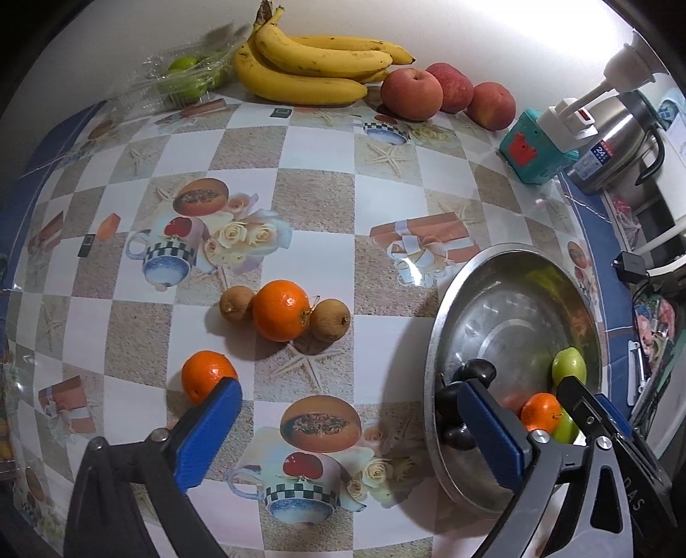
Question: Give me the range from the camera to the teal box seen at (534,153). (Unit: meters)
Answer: 0.224 m.

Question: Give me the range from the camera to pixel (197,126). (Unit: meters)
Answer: 0.203 m.

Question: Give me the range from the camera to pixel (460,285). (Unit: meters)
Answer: 0.165 m.

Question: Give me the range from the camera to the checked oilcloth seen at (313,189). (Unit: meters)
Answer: 0.201 m.

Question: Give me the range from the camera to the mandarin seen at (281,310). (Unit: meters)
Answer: 0.143 m.

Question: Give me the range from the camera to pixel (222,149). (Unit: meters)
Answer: 0.199 m.

